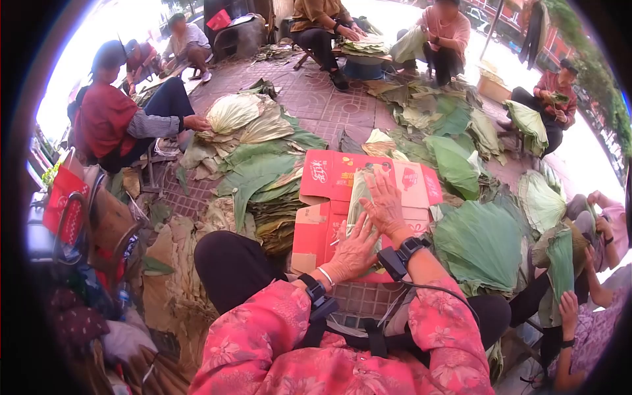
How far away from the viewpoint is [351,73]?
1.380 metres

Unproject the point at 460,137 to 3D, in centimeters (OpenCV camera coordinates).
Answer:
(75.6, -39.9, 99.4)

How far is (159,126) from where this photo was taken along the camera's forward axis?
594 millimetres

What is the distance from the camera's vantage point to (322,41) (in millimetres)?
905

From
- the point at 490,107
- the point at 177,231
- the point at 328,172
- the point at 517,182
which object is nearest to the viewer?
the point at 328,172

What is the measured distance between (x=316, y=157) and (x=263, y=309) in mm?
466

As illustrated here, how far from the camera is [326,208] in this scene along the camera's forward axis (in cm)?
54.8

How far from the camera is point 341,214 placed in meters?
0.542

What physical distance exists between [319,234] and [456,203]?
1.888 ft

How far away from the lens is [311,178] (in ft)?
1.896

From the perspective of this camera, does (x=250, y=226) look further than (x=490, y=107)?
No

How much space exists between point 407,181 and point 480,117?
1008 mm

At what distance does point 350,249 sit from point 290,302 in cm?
17.4

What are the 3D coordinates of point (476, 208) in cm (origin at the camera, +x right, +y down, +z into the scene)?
(49.3, 1.8, 57.7)

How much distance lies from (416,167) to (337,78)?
942 mm

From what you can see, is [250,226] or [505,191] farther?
[505,191]

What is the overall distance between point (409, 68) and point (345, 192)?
145.1 cm

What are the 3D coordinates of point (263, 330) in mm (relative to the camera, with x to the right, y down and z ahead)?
(-112, 201, 261)

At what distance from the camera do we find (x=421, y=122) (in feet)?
3.330

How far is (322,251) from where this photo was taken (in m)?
0.511

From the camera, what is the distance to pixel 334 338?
0.319 metres

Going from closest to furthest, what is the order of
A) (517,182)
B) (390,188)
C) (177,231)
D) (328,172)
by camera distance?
(390,188), (328,172), (177,231), (517,182)
